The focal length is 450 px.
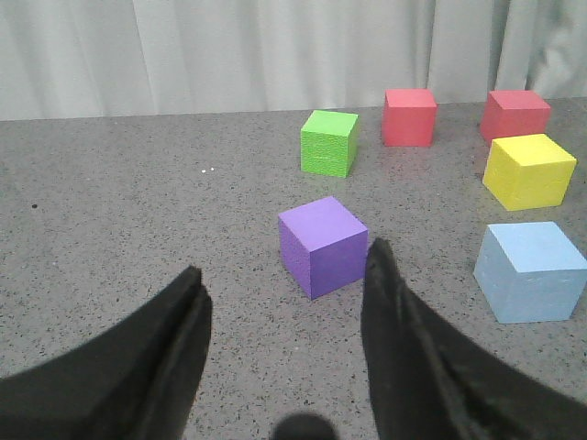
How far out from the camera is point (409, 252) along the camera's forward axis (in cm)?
45.3

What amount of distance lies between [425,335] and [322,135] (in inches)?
18.46

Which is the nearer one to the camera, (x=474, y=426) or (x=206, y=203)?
(x=474, y=426)

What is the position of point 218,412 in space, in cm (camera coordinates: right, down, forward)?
(-5.4, 15.2, 32.5)

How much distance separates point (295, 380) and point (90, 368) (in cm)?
29.6

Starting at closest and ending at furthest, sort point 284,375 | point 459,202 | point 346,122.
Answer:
point 284,375 → point 459,202 → point 346,122

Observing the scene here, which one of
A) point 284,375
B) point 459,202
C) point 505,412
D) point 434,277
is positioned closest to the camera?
point 505,412

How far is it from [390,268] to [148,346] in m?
0.059

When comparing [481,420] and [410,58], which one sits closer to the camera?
[481,420]

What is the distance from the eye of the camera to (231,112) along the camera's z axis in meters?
0.741

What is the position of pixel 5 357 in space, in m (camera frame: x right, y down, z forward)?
(-0.236, 0.128, 0.369)

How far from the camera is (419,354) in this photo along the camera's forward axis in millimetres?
85

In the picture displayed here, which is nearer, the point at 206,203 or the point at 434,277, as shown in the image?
the point at 434,277

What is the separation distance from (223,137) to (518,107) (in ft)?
1.323

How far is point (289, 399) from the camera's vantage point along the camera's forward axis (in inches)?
13.02

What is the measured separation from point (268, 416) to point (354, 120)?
366 mm

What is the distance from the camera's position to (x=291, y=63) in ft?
2.304

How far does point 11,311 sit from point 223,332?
0.198 metres

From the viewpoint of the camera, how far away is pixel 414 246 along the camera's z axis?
18.13 inches

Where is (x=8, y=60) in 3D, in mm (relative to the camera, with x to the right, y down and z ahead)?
(-436, -212, 692)

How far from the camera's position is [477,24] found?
66.3cm

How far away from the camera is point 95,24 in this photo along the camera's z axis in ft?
2.158

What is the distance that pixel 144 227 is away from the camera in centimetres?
50.2
